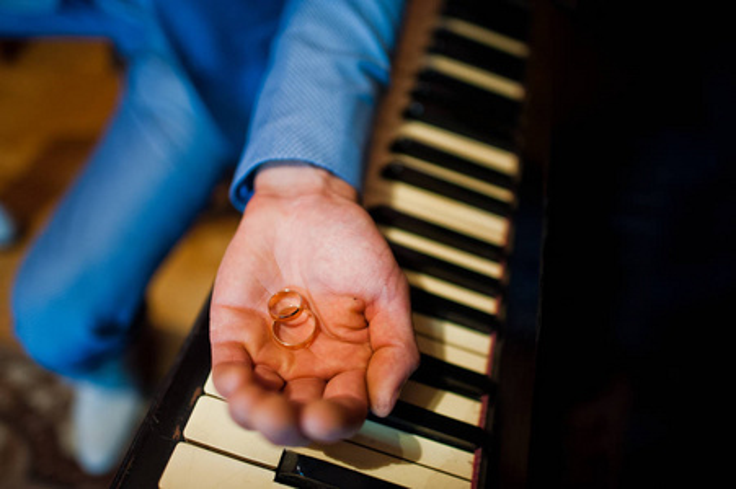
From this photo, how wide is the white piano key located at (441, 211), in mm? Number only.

20

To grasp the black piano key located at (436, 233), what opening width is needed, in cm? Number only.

1.0

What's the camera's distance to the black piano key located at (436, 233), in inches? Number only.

16.4

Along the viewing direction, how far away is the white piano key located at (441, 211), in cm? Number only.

42.9

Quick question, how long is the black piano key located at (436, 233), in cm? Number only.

10.4

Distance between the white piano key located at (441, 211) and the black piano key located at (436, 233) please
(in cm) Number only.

2.3

